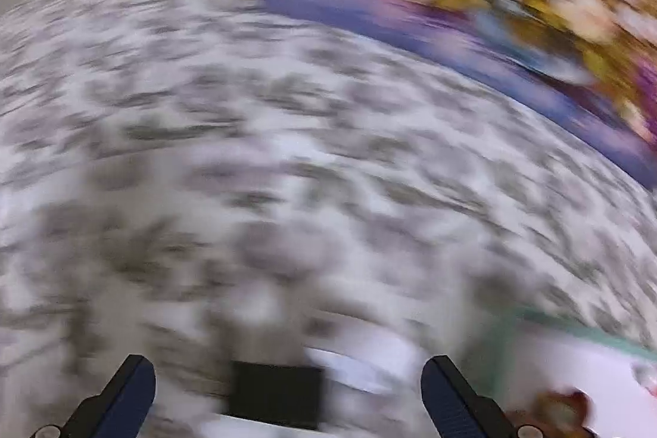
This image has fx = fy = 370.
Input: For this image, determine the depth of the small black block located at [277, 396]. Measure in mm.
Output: 156
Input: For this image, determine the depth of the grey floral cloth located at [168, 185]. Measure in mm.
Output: 245
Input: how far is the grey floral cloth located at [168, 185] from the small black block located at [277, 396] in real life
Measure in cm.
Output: 16.4
